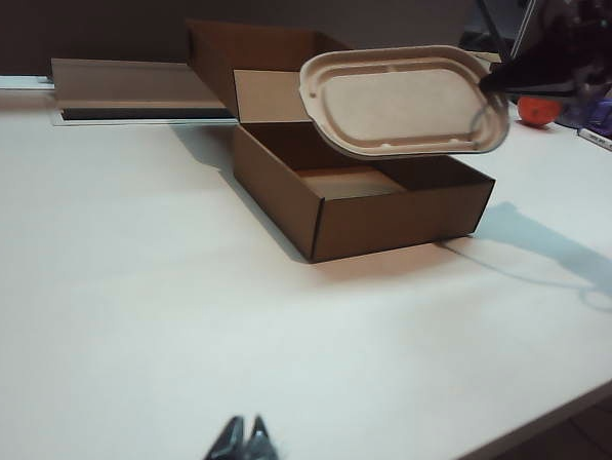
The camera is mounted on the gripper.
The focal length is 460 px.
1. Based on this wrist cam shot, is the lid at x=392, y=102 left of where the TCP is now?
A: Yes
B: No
B
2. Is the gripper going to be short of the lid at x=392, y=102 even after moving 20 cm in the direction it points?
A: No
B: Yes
B
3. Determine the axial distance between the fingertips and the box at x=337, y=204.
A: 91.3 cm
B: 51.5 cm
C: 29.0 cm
C
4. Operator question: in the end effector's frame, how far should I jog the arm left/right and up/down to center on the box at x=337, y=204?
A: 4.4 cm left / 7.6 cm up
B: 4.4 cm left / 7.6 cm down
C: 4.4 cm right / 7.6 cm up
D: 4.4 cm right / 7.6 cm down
D
